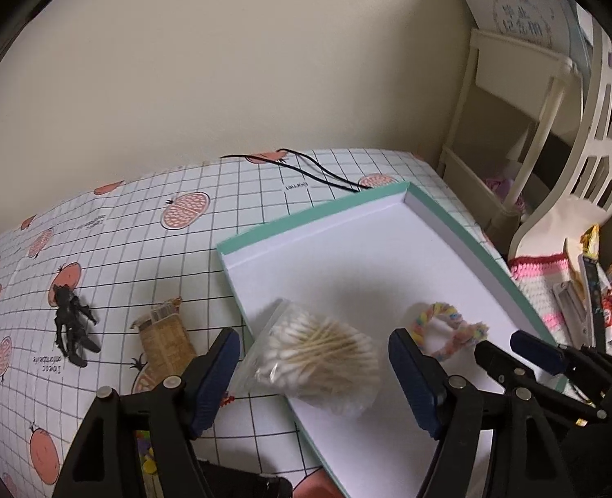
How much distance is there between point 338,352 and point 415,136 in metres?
0.450

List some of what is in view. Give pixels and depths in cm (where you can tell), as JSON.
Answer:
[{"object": "hair tie", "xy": [445, 329]}, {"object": "brown packet", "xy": [166, 337], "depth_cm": 15.3}, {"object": "teal-edged white tray", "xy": [314, 215], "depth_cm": 24.4}]

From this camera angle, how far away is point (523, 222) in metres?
0.222

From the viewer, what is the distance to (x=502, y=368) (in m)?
0.103

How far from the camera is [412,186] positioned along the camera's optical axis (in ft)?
0.894

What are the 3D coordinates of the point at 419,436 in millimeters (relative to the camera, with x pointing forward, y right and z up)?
(128, 81, -132)

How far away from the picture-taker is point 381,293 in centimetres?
20.9

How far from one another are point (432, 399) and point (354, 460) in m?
0.110

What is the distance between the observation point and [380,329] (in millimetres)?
186

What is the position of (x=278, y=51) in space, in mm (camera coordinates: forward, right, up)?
(290, -43, 297)

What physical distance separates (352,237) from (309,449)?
19.5 cm

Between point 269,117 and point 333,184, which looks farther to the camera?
point 269,117

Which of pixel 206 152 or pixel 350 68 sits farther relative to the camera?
pixel 206 152

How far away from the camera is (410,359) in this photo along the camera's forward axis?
0.081m

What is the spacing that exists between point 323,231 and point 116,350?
0.234 meters

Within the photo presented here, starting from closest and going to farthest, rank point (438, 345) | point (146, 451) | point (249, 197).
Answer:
point (146, 451)
point (438, 345)
point (249, 197)

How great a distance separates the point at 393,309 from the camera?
19.8 cm

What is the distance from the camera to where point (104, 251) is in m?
0.238
